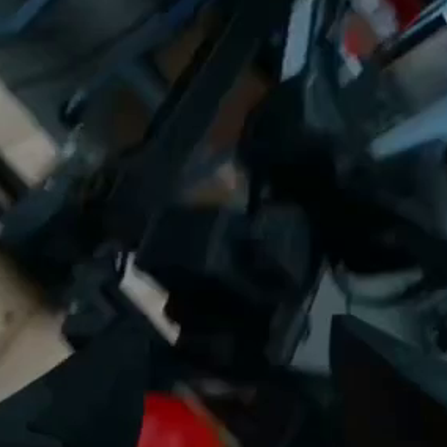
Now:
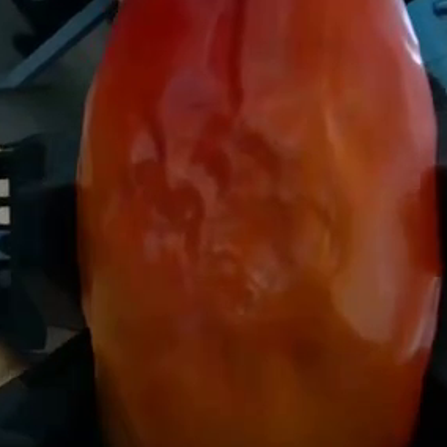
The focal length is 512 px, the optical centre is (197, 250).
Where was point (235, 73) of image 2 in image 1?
out of view
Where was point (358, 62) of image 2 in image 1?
out of view
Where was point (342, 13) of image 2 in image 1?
out of view
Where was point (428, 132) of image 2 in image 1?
out of view
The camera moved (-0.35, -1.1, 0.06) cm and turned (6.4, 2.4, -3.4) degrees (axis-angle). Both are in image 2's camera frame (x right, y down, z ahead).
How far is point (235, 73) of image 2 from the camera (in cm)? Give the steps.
In image 1: out of view, so can't triangulate
Depth by eye ≈ 6.8 cm
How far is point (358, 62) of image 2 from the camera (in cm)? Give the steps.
In image 1: out of view, so can't triangulate
Depth by eye ≈ 6.8 cm
